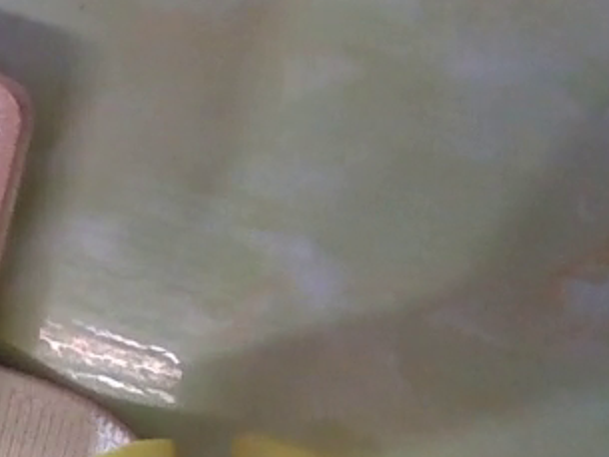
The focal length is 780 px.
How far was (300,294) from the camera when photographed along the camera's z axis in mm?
99

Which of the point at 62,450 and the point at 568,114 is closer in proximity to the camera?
the point at 568,114

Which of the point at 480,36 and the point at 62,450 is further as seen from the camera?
the point at 62,450

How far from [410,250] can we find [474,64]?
0.075 feet

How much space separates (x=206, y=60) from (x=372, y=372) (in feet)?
0.143

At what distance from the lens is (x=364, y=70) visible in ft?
0.300

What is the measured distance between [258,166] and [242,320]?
0.020 metres

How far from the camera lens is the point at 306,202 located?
0.096m

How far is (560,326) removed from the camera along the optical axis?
95 mm

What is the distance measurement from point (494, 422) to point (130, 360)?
0.154 feet

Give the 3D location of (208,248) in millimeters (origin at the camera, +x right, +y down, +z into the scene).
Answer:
(-12, 3, 100)

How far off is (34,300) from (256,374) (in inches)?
1.29

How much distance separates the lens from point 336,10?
3.55 inches

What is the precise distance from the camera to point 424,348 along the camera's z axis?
9.8 centimetres

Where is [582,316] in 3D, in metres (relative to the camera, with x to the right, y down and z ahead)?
(0.031, 0.010, 0.094)

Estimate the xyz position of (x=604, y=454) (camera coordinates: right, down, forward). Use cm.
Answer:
(3.4, 2.6, 9.8)

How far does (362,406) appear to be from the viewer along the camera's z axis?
10.1cm

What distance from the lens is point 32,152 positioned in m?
0.101

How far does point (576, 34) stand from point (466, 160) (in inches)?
0.69

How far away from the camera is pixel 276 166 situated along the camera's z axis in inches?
3.77
